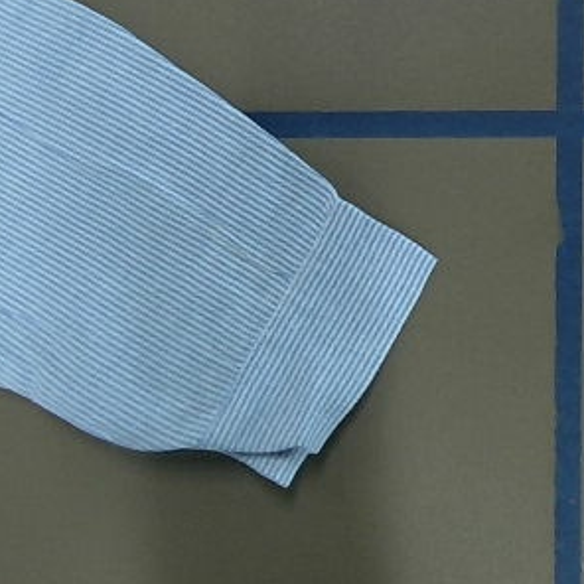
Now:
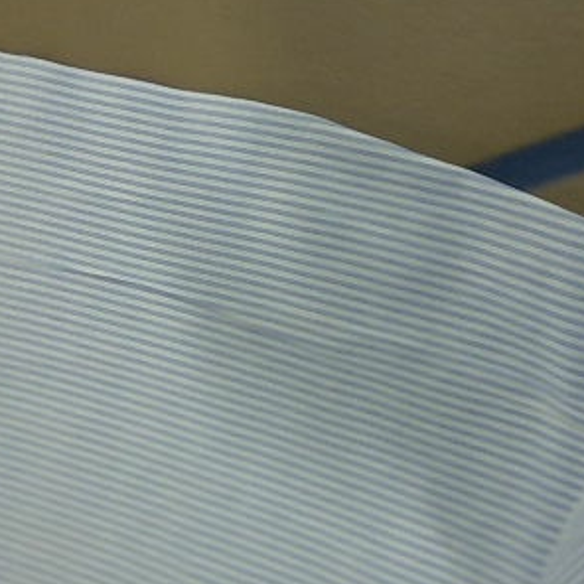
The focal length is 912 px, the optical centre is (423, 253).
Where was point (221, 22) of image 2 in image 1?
out of view
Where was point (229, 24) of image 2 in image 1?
out of view
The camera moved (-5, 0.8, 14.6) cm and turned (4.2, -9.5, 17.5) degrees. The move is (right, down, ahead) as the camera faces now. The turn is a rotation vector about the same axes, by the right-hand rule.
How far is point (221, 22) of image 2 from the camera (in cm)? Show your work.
In image 1: out of view, so can't triangulate
Estimated depth ≈ 22.9 cm
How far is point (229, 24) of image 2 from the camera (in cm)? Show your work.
In image 1: out of view, so can't triangulate
Estimated depth ≈ 22.8 cm
